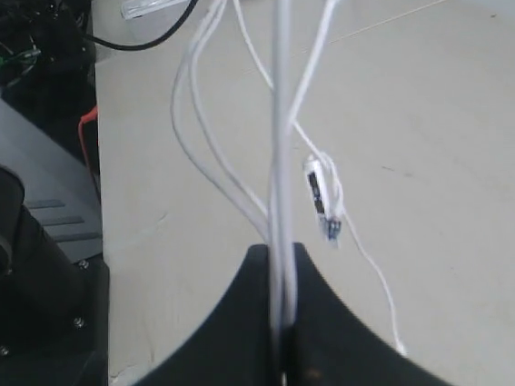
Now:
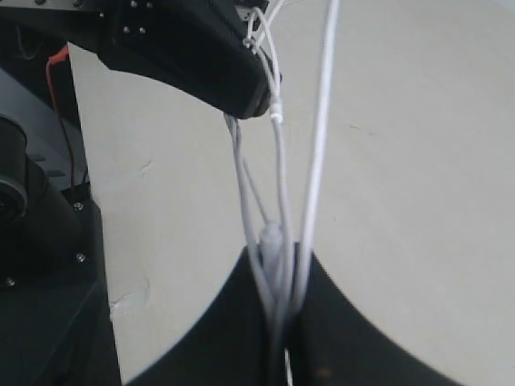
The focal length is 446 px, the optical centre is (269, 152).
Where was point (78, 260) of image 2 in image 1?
[76, 325]
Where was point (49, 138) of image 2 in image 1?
[86, 198]
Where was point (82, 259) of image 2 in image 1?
[80, 324]
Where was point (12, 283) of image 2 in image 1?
[5, 352]
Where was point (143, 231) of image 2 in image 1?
[153, 291]
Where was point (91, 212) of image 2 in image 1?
[97, 271]
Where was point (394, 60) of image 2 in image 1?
[430, 95]
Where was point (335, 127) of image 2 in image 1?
[366, 169]
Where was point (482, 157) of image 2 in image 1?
out of view
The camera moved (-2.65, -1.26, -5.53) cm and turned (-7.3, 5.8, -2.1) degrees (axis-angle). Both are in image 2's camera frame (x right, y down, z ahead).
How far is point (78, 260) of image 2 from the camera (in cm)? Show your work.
Same point in image 1: (76, 325)
Lens distortion: small
With the camera's turn undone = (76, 325) rotated by (7.3, -5.8, 2.1) degrees = (23, 261)
Shift in x = 23 − 78 = -55 px
Pixels from centre = 23 − 269 = -246 px
Depth = (focal length × move right − pixels from centre × move ahead) / shift = (446 × (-2.65) − (-246) × (-5.53)) / (-55) = (-1181.9 − 1360.38) / (-55) = -2542.28 / (-55) = 46.2 cm
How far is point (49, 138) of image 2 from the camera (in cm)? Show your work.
Same point in image 1: (86, 198)
Lens distortion: small
With the camera's turn undone = (86, 198) rotated by (7.3, -5.8, 2.1) degrees = (31, 134)
Shift in x = 31 − 49 = -18 px
Pixels from centre = 31 − 269 = -238 px
Depth = (focal length × move right − pixels from centre × move ahead) / shift = (446 × (-2.65) − (-238) × (-5.53)) / (-18) = (-1181.9 − 1316.14) / (-18) = -2498.04 / (-18) = 138.8 cm
